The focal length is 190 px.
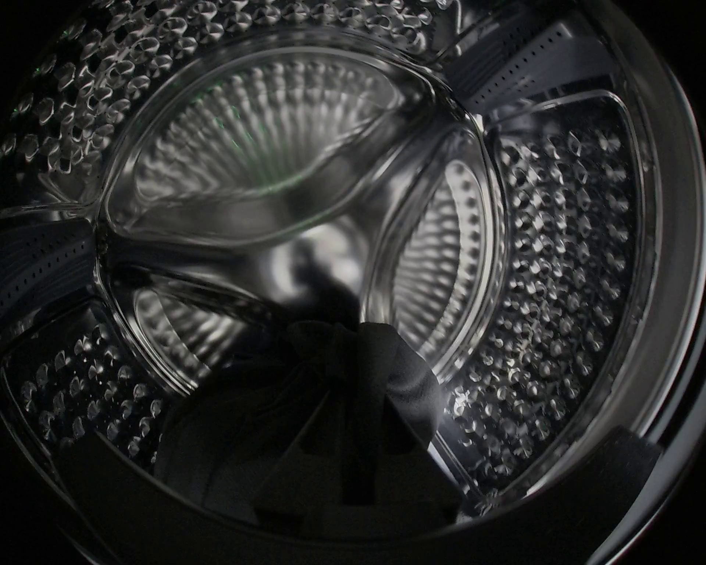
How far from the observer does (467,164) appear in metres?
0.191

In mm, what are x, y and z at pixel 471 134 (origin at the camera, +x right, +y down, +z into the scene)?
(147, -182, 173)

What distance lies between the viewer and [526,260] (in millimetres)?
192

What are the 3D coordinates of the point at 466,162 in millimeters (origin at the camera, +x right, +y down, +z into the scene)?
(140, -147, 189)

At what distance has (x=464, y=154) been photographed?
0.184 metres

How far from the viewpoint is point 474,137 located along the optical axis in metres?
0.176

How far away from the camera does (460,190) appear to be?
0.649 ft

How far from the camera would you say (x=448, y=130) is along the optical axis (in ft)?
0.538

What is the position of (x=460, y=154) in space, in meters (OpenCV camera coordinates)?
(0.129, -0.153, 0.182)

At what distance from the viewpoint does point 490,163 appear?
0.191 m

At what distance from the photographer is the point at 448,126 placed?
0.162 metres

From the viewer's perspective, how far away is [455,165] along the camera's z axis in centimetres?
18.6
